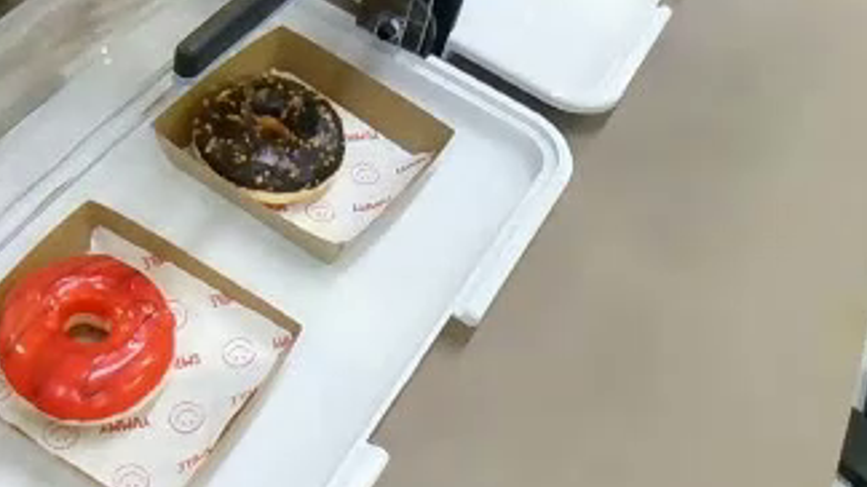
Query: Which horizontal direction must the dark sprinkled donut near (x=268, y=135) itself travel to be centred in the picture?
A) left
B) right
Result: B) right
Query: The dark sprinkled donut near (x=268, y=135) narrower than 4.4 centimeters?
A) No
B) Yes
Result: A) No
